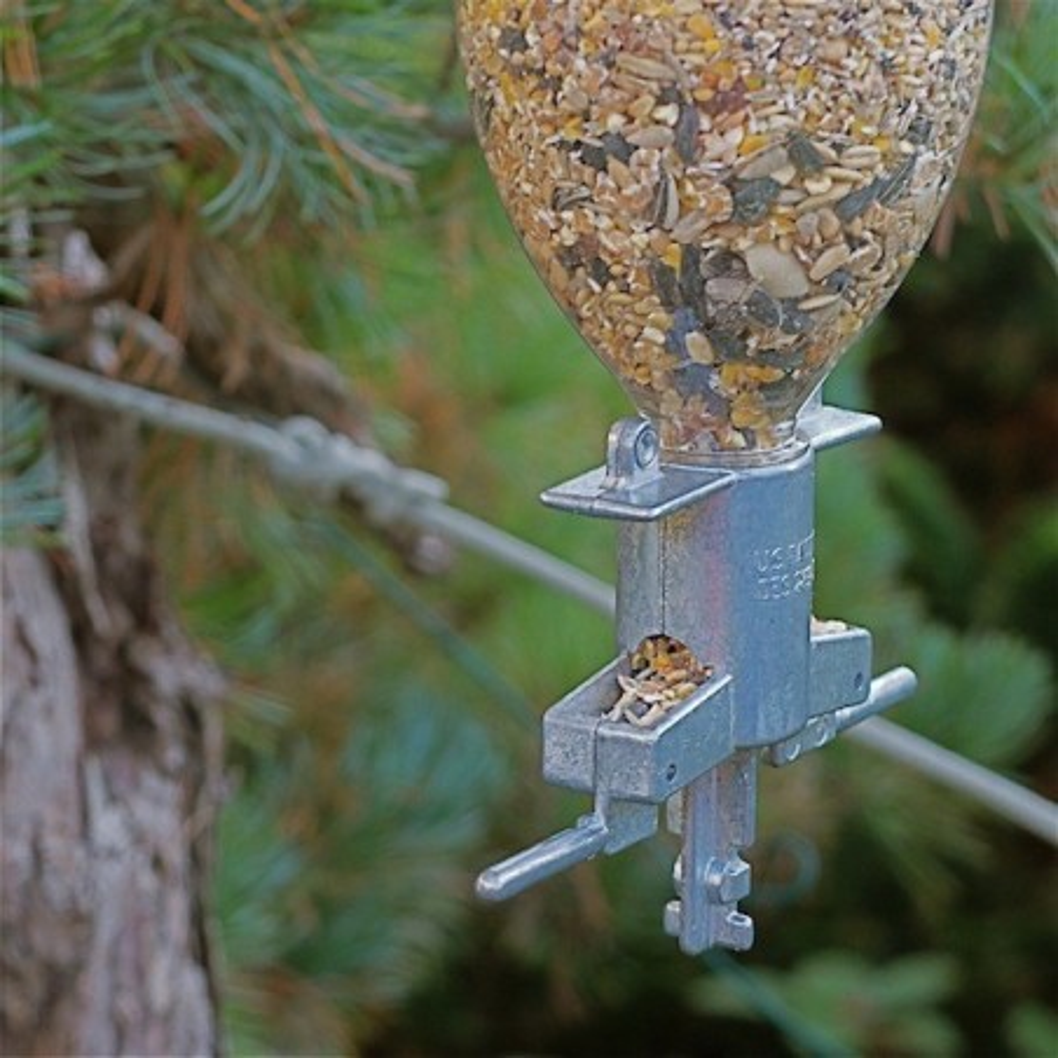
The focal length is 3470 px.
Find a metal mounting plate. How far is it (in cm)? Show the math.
Pixel: (640, 497)
Edges: (544, 502), (733, 483)
Apparent size = √((733 - 544)² + (502 - 483)²) = 190 px
Real size ≈ 3.3 cm
Distance = focal length · real size / apparent size = 3470 · 3.3 / 190 = 60.3 cm
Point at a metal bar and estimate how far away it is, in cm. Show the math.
Pixel: (544, 860)
Edges: (478, 892), (607, 827)
Apparent size = √((607 - 478)² + (892 - 827)²) = 144 px
Real size ≈ 2.5 cm
Distance = focal length · real size / apparent size = 3470 · 2.5 / 144 = 60.2 cm
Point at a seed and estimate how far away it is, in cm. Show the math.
Pixel: (778, 270)
Edges: (747, 251), (806, 293)
Apparent size = √((806 - 747)² + (293 - 251)²) = 72 px
Real size ≈ 1.3 cm
Distance = focal length · real size / apparent size = 3470 · 1.3 / 72 = 62.7 cm
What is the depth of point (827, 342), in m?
0.630
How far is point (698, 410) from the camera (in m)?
0.628
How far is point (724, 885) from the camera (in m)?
0.620
